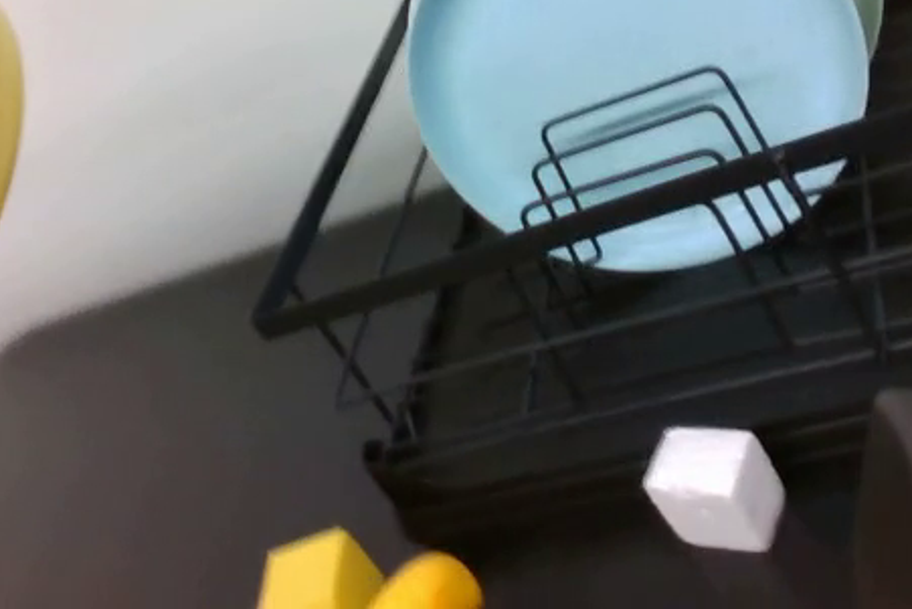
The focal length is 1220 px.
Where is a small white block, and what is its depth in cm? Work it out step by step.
Pixel: (714, 486)
Endpoints: (646, 479), (782, 495)
Apparent size = sqrt((782 - 646)^2 + (495 - 479)^2) = 137 px
Actual size: about 4.8 cm
Depth = focal length * actual size / apparent size = 1220 * 4.8 / 137 = 42.7 cm
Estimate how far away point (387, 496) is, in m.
0.53
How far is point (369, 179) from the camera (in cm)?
79.4
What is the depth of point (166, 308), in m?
0.77
